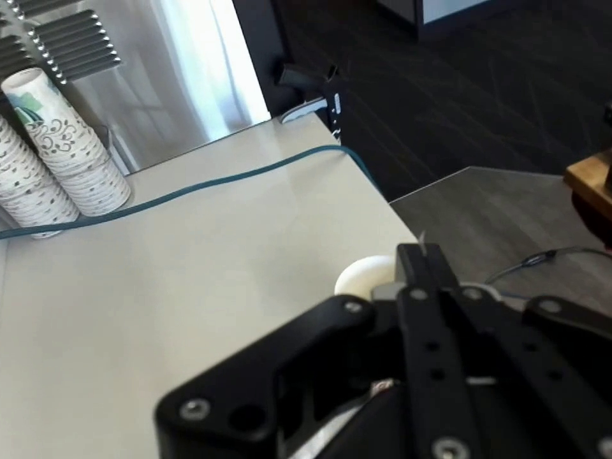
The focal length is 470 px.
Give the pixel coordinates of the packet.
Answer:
(422,238)

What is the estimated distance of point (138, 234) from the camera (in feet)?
2.585

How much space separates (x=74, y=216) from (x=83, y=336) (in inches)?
10.08

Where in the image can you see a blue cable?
(194, 187)

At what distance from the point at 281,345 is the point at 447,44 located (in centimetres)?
291.2

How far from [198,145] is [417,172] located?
1.281 meters

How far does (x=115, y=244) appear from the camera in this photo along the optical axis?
78.3 cm

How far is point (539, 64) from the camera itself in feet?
7.753

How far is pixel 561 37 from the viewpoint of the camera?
8.219 feet

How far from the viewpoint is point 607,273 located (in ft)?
4.874

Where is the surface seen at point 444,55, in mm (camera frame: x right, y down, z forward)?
(781, -983, 2600)

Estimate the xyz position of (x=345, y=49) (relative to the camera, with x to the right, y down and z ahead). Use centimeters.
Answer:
(24.8, -111.4, 288.6)

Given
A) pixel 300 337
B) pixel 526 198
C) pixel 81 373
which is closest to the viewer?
pixel 300 337

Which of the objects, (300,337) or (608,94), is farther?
(608,94)

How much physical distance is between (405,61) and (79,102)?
86.19 inches

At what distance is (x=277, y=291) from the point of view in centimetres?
64.1

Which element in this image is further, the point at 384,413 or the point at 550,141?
the point at 550,141

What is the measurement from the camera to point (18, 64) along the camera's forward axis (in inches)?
28.95

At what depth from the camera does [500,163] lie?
1928 millimetres
